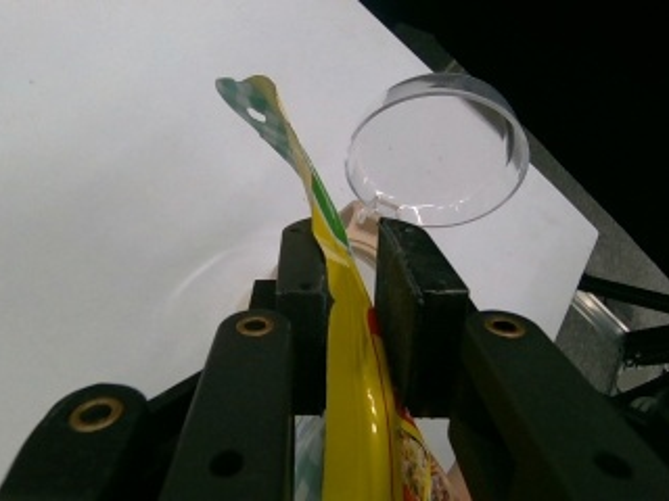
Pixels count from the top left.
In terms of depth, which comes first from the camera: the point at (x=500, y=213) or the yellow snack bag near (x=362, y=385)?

The yellow snack bag near (x=362, y=385) is closer to the camera.

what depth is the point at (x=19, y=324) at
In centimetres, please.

The depth is 24.0 centimetres.

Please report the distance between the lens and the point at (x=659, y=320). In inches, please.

Approximately 57.2 inches.

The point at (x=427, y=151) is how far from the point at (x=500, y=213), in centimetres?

Around 24.2 centimetres, point to point.

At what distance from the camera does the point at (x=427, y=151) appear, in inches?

Estimated at 8.4 inches.

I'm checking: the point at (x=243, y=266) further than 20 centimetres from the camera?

Yep.

